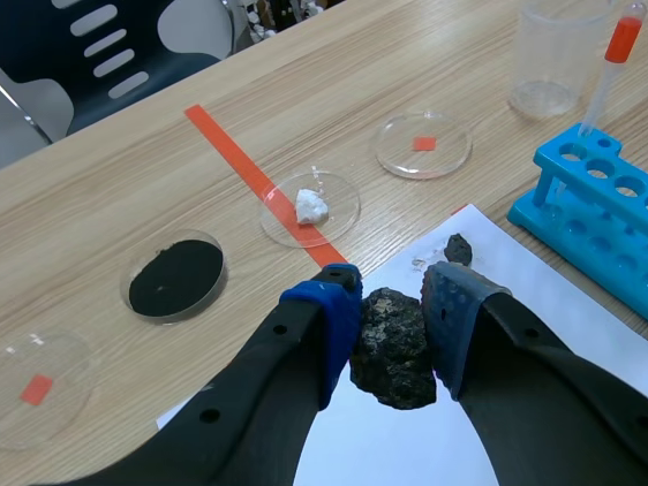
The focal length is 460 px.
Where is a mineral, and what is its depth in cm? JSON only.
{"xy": [393, 362], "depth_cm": 13.4}
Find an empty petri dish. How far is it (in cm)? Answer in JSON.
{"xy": [35, 385], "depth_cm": 34.3}
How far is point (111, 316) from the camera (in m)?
0.370
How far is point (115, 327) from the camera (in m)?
0.363
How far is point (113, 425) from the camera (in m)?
0.318
